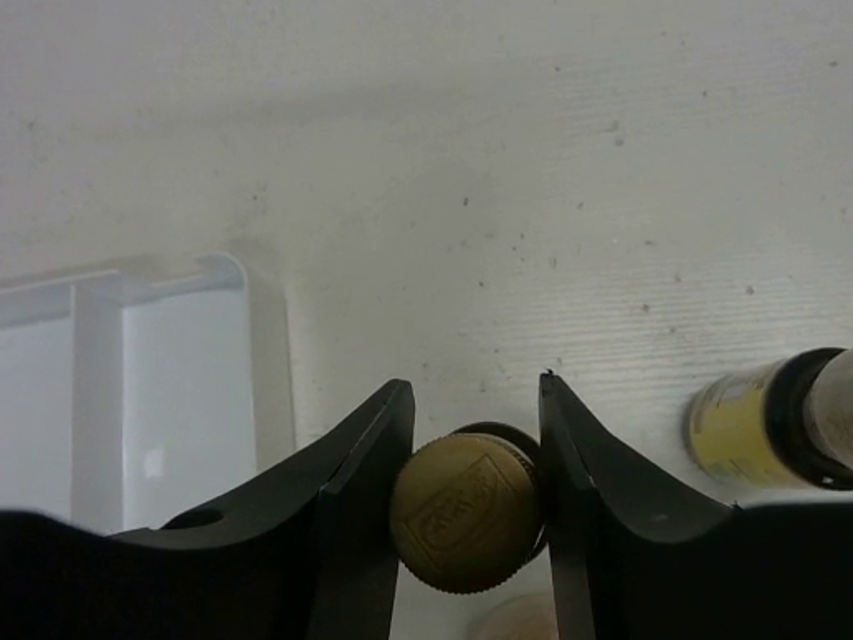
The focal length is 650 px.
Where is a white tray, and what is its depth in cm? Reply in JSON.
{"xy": [118, 407], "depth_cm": 29.3}
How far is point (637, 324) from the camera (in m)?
0.28
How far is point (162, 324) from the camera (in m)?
0.30
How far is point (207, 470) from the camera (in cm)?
28.3
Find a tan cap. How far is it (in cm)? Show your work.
Location: (467, 506)
Opposite edges: (467, 434), (467, 592)
Size in pixels = 592 - 434 = 158 px
Real size ~ 2.6 cm
Distance from the camera = focal length * real size / size in pixels = 650 * 2.6 / 158 = 10.7 cm
